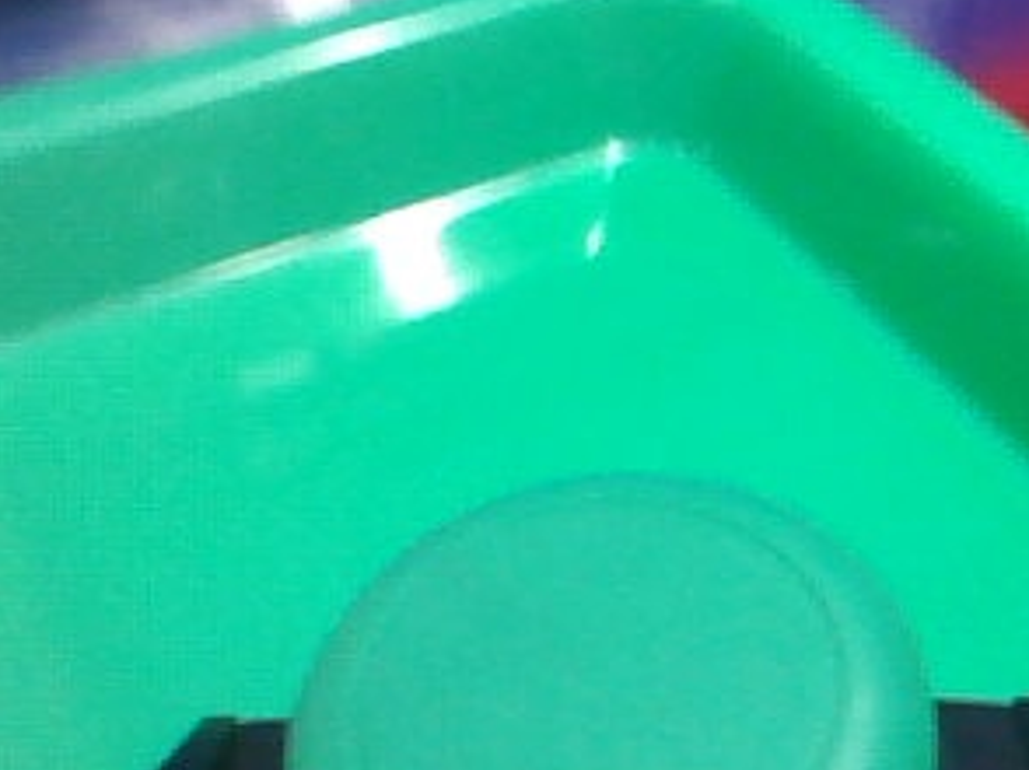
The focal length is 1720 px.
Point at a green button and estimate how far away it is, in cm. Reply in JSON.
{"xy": [614, 761], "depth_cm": 9.5}
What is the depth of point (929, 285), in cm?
25.5
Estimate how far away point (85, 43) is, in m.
0.33
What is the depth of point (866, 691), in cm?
9.7
